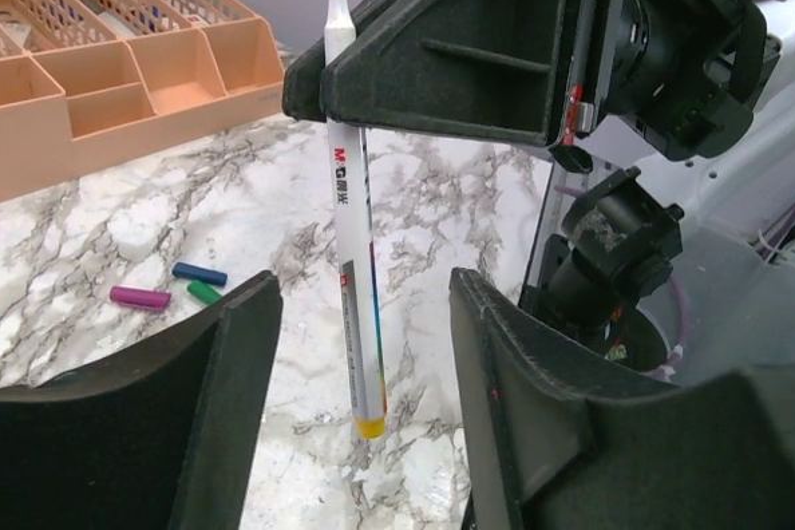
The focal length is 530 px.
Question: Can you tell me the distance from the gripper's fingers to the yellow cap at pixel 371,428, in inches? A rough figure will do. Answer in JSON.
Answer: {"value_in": 2}

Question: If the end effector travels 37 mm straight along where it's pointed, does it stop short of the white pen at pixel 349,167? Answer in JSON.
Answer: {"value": false}

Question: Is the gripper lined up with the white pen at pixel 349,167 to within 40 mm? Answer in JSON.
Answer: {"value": true}

